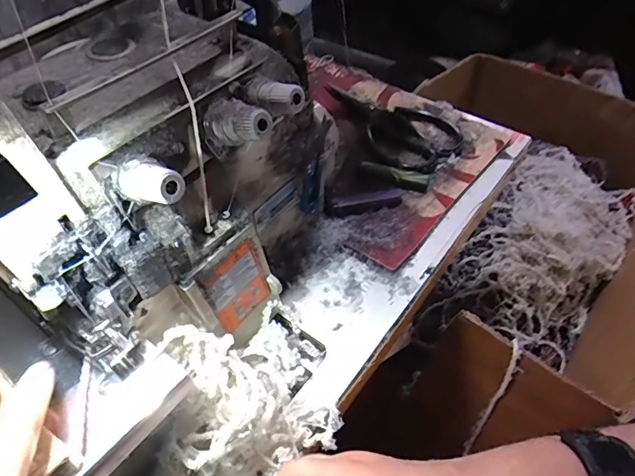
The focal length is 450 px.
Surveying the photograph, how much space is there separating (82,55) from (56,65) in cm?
1.8

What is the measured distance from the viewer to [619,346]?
559 mm

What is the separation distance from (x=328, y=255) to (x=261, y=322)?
10.0cm

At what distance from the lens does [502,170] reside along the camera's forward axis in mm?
530

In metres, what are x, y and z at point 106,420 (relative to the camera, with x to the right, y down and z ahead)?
(-0.118, 0.102, 0.252)

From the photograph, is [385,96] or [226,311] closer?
[226,311]

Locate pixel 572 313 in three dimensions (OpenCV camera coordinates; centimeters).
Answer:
(44.6, 13.2, 78.4)

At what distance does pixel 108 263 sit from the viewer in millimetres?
252

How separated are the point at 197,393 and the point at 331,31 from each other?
1.723 metres

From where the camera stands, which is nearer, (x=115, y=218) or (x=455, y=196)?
(x=115, y=218)

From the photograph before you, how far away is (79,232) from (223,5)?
0.737 ft

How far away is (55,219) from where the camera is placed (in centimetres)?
22.5

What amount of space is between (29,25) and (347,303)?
1718mm

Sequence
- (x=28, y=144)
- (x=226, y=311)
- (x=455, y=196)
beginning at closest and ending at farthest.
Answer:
(x=28, y=144) → (x=226, y=311) → (x=455, y=196)

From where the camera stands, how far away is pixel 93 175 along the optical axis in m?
0.237

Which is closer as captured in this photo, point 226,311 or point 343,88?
point 226,311

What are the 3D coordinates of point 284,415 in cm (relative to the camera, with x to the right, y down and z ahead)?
(-2.4, 13.1, 33.0)

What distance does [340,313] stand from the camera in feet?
1.318

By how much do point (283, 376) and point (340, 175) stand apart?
23.9cm

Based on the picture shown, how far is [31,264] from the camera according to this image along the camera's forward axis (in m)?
0.223

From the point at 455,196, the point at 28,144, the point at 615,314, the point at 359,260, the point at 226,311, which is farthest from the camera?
the point at 615,314

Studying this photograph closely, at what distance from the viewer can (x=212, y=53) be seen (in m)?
0.290

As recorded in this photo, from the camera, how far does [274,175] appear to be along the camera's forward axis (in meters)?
0.359
